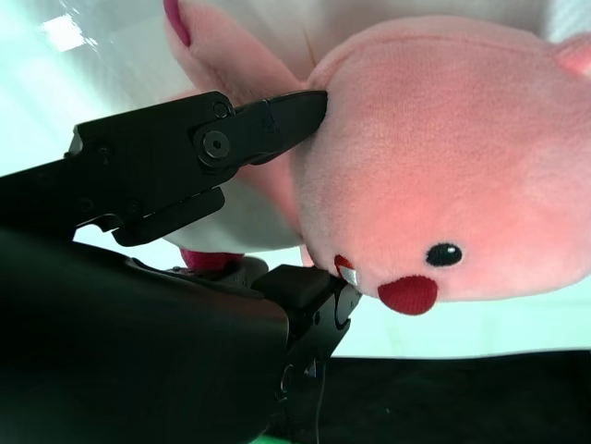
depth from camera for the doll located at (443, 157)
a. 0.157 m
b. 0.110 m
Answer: b
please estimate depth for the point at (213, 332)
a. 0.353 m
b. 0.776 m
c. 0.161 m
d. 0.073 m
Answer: d
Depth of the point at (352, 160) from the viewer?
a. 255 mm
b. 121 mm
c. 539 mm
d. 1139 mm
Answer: b
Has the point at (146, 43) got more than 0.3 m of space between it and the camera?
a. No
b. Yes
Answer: a
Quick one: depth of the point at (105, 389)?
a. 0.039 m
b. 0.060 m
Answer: b
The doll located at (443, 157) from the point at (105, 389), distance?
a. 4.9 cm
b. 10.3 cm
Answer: b
